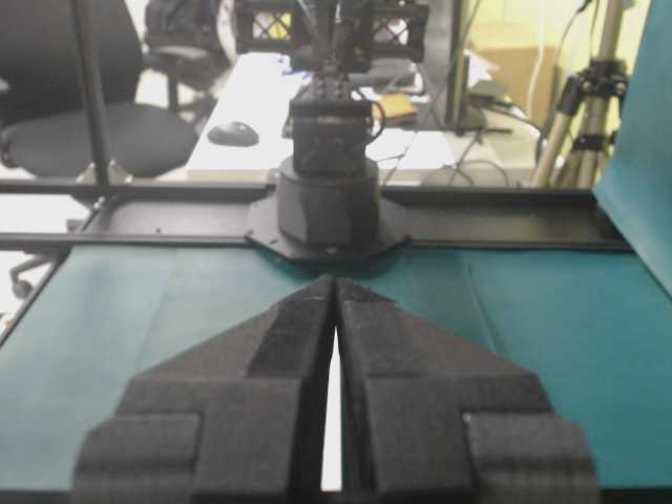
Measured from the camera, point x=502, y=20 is 251 cm away.
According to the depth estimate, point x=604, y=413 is 45 cm from the camera.
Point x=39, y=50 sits 158 cm from the camera.
